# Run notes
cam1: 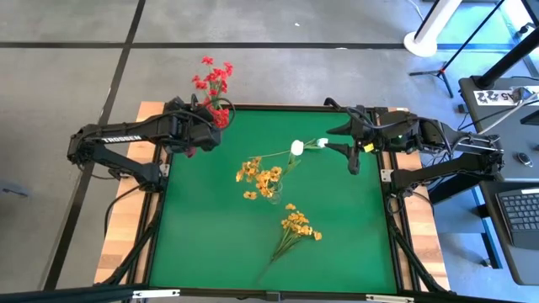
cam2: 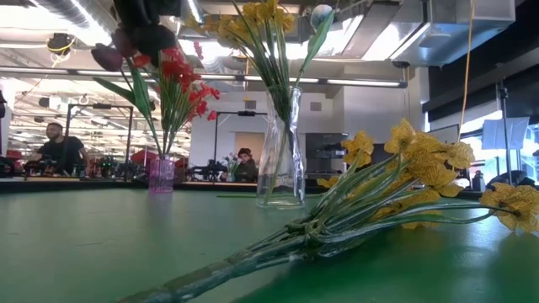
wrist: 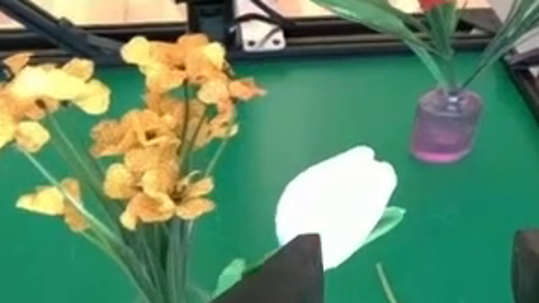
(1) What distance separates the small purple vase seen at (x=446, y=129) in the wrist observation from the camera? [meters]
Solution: 0.601 m
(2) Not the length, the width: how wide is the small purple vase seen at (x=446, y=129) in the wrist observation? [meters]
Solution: 0.062 m
